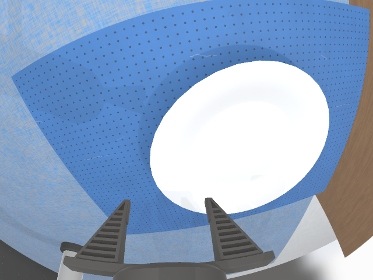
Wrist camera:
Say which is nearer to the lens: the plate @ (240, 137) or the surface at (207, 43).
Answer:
The surface at (207, 43) is nearer.
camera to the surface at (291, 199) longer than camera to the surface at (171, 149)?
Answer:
Yes.
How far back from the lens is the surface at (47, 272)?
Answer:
Roughly 0.616m from the viewpoint.
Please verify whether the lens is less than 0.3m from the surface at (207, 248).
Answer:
No.
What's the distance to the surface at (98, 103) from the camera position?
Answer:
Estimated at 0.172m.
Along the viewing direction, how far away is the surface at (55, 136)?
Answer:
Depth: 0.188m.
